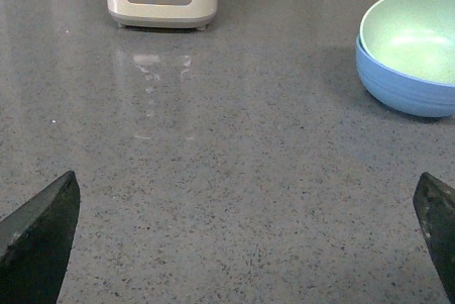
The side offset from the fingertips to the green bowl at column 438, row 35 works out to 24.4 cm to the right.
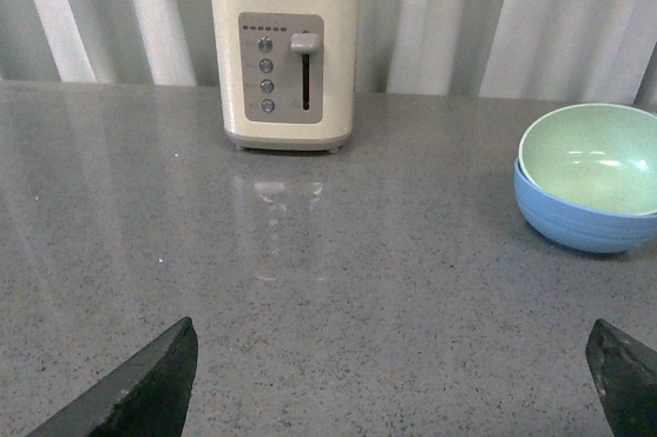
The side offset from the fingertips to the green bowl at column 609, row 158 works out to 24.0 cm to the right.
